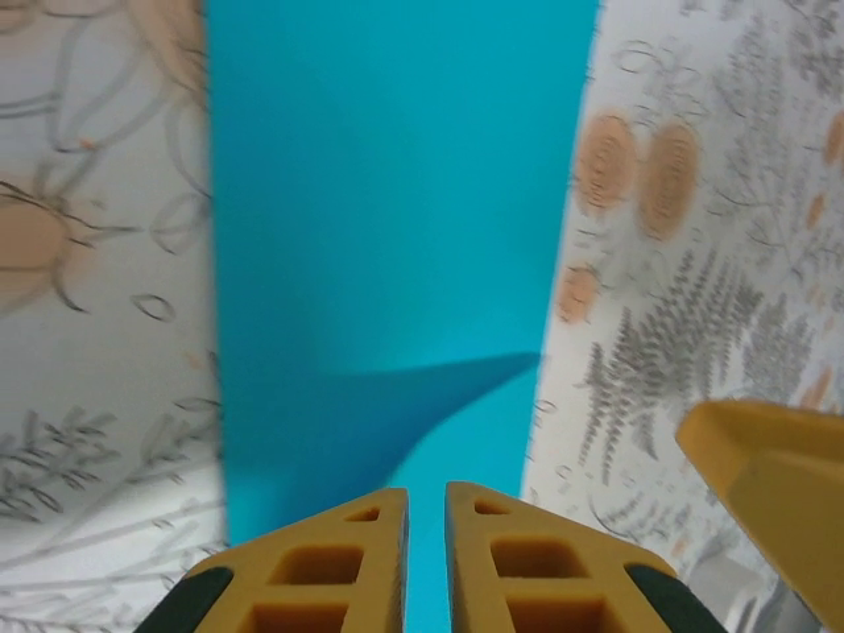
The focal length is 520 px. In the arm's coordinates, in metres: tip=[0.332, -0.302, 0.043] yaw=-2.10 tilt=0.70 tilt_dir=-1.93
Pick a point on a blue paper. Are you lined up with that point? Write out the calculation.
Blue paper: at (393, 137)
Spot straight below the gripper: (336, 438)
Error right in the image ≈ 0.019 m
Error up in the image ≈ 0.063 m
Image right, in the arm's axes = (cos(yaw), sin(yaw)) = (cos(-2.10), sin(-2.10)) = (-0.505, -0.863)
Image up, in the arm's axes = (-sin(yaw), cos(yaw)) = (0.863, -0.505)
Move = error right × image right + error up × image up = 0.019 × (-0.505, -0.863) + 0.063 × (0.863, -0.505) = (0.045, -0.048) m
Target = tip + move = (0.332, -0.302) + (0.045, -0.048) = (0.377, -0.350) m
Length of the move = √(0.045² + (-0.048)²) = 0.066 m
Lined up (within 0.02 m)? 0.066 ≥ 0.02, so no
